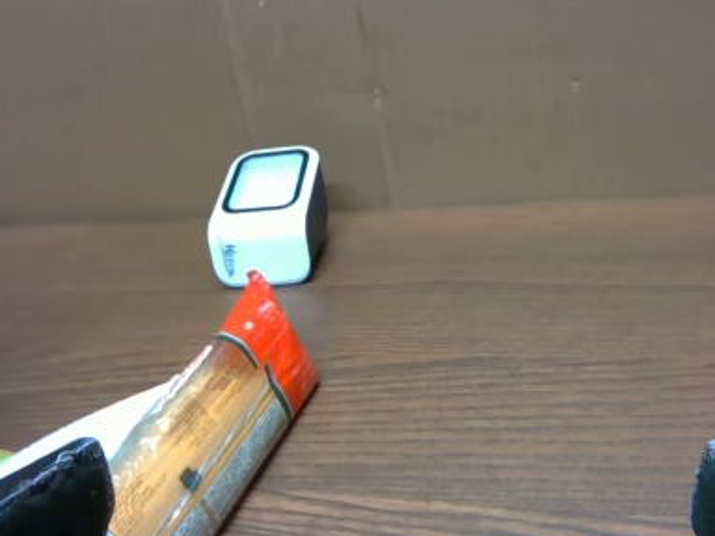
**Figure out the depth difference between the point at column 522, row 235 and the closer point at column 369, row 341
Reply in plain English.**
The front-to-back separation from the point at column 369, row 341 back to the point at column 522, row 235 is 0.105 meters.

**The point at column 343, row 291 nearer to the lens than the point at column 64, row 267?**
yes

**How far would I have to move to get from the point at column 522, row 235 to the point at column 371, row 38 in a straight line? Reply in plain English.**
The Euclidean distance from the point at column 522, row 235 to the point at column 371, row 38 measures 0.242 meters.

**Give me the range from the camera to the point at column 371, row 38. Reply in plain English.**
In camera coordinates, the point at column 371, row 38 has a depth of 0.585 meters.

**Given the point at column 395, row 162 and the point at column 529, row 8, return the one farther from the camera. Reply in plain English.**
Of the point at column 395, row 162 and the point at column 529, row 8, the one farther from the camera is the point at column 395, row 162.

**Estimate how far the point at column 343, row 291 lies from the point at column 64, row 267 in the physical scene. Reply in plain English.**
A straight line from the point at column 64, row 267 to the point at column 343, row 291 would be 0.340 meters long.

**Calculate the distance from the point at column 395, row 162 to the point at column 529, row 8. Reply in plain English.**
Measured point to point, the point at column 395, row 162 and the point at column 529, row 8 are 0.201 meters apart.

